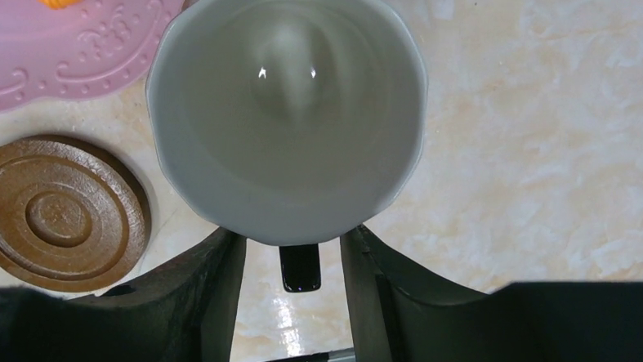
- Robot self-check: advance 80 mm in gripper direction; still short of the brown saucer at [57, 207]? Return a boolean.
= false
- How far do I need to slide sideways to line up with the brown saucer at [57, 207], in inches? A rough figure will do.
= 6 to the left
